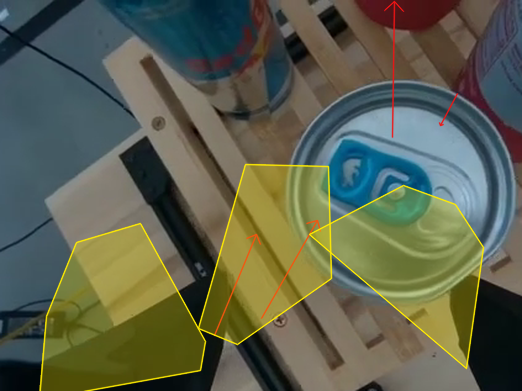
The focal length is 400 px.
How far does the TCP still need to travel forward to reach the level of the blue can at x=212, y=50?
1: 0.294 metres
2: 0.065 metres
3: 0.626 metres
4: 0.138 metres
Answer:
2
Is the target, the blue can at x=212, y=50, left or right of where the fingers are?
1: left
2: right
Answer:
1
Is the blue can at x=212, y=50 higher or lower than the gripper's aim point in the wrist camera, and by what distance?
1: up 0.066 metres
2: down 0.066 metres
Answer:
1
